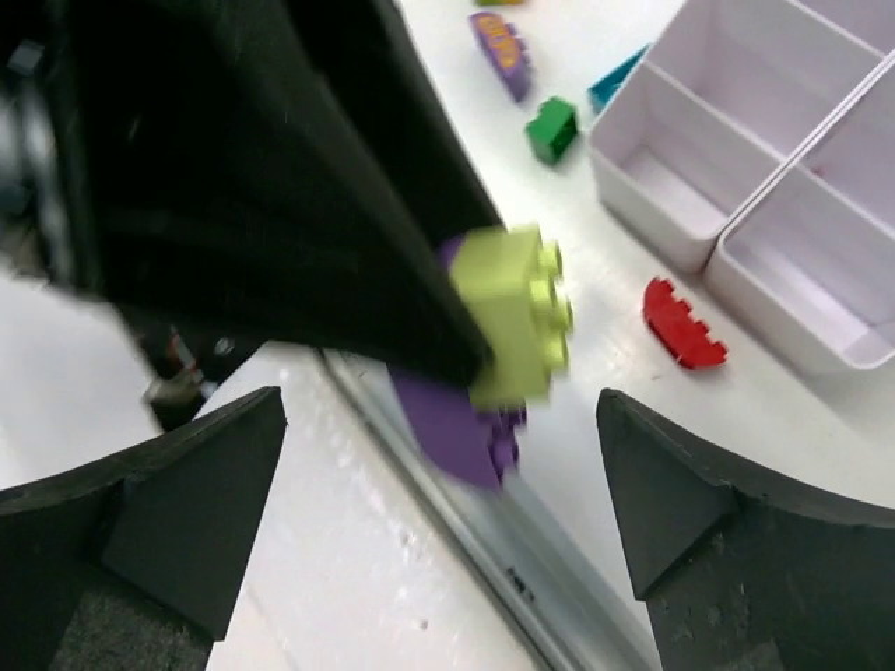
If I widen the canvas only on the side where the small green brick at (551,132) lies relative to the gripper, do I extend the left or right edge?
right
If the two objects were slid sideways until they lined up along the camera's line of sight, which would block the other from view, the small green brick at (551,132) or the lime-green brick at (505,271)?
the lime-green brick
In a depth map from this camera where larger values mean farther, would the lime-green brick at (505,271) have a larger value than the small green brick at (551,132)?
no
